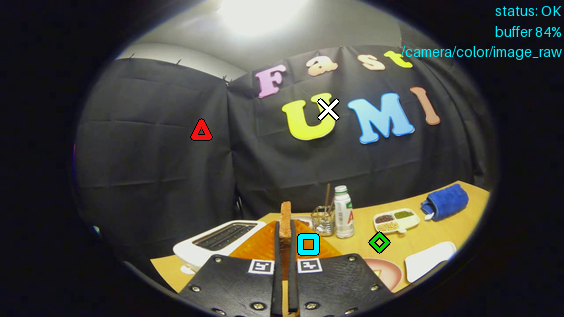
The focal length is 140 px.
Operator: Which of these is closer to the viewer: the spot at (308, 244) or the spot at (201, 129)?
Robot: The spot at (308, 244)
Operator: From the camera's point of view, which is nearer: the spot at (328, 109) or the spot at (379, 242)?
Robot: The spot at (379, 242)
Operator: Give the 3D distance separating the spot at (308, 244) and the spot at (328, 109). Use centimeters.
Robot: ~82.8 centimetres
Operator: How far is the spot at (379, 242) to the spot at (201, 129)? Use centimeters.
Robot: ~108.1 centimetres
